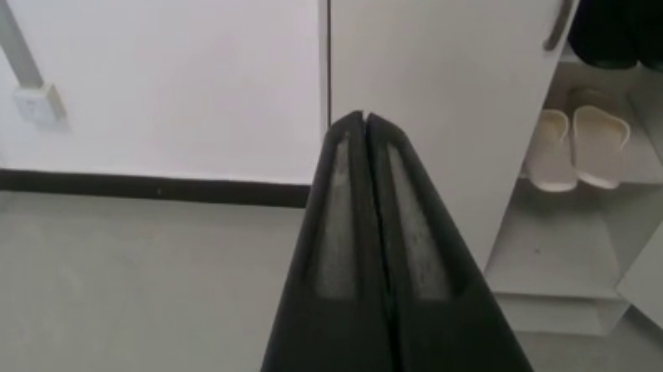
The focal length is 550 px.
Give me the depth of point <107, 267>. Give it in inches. ~44.1in
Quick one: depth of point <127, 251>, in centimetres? ~114.6cm
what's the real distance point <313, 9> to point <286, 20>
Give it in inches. ~2.1in
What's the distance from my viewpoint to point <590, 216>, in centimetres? ~102.9cm
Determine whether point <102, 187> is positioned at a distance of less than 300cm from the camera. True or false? true
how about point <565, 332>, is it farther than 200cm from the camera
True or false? false
